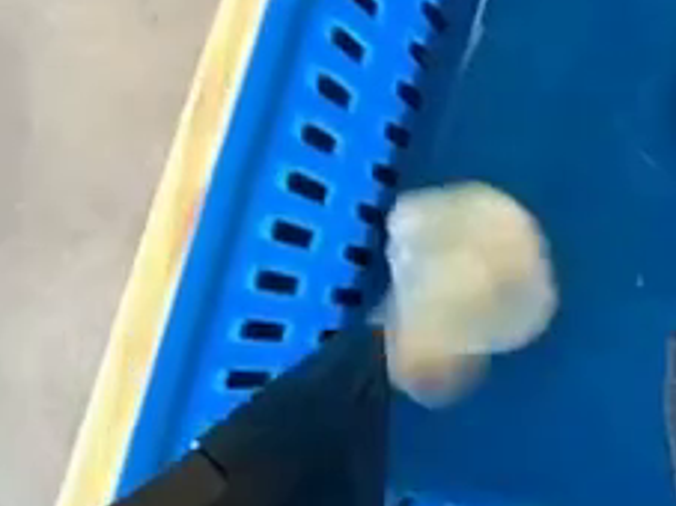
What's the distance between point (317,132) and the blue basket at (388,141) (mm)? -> 22 millimeters
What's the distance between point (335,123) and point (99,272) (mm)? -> 994 millimeters
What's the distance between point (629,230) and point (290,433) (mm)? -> 93 millimeters
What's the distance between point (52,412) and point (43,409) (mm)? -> 11 millimeters
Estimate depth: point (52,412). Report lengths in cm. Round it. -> 110 centimeters
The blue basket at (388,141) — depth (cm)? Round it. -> 16 centimeters
